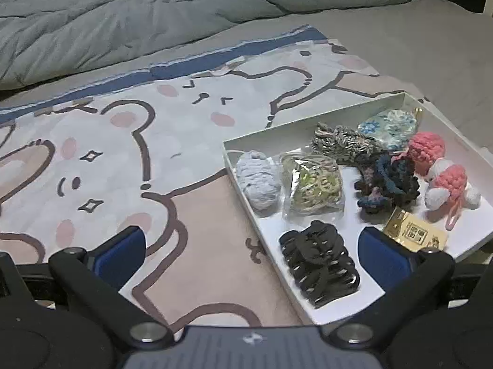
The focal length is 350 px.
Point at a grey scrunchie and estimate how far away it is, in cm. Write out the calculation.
Pixel: (260, 185)
Endpoints: (242, 188), (276, 168)
Apparent size = √((276 - 242)² + (188 - 168)²) = 39 px
Real size ≈ 4.8 cm
Distance from the camera = focal length × real size / apparent size = 350 × 4.8 / 39 = 43.1 cm
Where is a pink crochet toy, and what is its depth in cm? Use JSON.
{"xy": [440, 171], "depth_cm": 39.4}
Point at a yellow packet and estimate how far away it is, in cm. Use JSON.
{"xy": [417, 234], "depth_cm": 35.0}
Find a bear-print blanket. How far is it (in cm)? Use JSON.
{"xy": [74, 164], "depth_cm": 48.3}
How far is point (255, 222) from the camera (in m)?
0.36
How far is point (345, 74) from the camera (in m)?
0.65
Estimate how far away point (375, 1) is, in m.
0.99
